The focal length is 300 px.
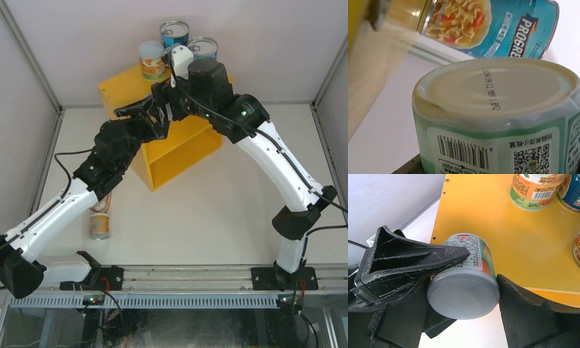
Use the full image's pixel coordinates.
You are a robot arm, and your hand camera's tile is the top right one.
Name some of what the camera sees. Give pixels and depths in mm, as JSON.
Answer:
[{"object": "green-labelled can", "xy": [496, 127], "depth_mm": 87}]

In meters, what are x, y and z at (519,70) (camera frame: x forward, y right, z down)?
(0.120, 0.022, -0.006)

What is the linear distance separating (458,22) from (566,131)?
194mm

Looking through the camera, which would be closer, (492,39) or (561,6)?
(492,39)

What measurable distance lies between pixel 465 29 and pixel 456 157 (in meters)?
0.193

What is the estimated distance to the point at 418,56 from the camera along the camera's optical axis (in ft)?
2.915

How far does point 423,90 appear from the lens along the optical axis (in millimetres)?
108

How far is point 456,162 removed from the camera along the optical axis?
0.313 feet

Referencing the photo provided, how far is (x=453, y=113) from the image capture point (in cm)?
9.2

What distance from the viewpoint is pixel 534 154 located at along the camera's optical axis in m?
0.091

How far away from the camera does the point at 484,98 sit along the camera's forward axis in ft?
0.328

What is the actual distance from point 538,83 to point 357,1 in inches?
3.06

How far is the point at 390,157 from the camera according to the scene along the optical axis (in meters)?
0.770

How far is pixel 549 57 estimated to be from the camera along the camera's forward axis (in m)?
0.769

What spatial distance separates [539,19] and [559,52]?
500mm

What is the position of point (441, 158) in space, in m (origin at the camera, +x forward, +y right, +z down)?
(0.099, -0.007, 0.024)

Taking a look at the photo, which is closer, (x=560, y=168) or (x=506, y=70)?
(x=560, y=168)

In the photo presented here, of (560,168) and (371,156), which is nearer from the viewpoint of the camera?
(560,168)
